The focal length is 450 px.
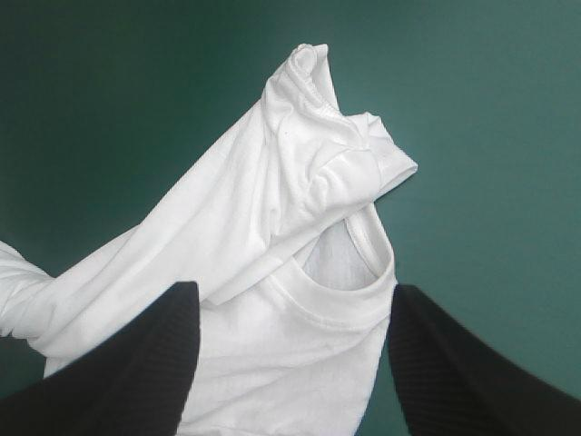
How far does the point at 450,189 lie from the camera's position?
324 millimetres

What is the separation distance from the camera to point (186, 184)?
1.053ft

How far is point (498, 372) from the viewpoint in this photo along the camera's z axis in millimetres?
78

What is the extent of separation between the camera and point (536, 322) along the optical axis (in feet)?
0.978

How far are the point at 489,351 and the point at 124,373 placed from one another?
0.067 meters

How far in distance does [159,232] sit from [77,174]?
95 mm

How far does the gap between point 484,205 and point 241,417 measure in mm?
221

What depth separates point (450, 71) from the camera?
344mm

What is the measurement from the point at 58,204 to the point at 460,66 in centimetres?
33.0

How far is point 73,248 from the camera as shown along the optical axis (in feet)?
1.138

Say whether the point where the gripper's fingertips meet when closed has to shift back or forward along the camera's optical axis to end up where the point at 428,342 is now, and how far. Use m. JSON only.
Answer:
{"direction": "back", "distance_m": 0.029}

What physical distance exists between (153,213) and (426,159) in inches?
7.93

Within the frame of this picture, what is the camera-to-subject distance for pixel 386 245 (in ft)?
1.025

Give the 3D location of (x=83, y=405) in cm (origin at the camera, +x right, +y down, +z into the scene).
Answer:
(-3.0, 3.0, 6.6)

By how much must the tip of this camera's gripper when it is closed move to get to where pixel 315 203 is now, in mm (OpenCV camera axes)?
(17, -27, 196)

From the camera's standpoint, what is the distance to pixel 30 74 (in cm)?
38.4

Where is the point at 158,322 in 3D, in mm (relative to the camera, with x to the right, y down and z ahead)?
(-27, 26, 94)

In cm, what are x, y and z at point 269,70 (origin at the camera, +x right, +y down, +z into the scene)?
(-1.6, -10.2, 36.2)

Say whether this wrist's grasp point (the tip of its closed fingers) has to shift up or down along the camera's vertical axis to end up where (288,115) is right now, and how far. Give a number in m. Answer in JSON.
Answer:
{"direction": "up", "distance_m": 0.088}

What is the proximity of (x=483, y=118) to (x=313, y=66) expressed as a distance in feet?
0.432

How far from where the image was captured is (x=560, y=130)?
1.062 ft

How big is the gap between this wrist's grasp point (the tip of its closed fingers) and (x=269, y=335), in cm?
19.8
